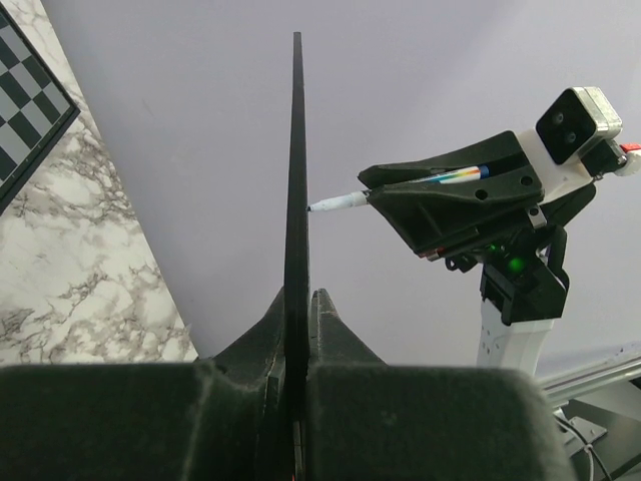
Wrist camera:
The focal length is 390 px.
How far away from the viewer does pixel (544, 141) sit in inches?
11.6 inches

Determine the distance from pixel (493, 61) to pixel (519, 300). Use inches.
19.0 inches

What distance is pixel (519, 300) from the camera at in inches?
15.0 inches

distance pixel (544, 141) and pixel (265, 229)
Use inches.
20.2 inches

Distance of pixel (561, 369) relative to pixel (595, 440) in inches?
5.1 inches

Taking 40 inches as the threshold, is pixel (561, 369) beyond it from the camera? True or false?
false

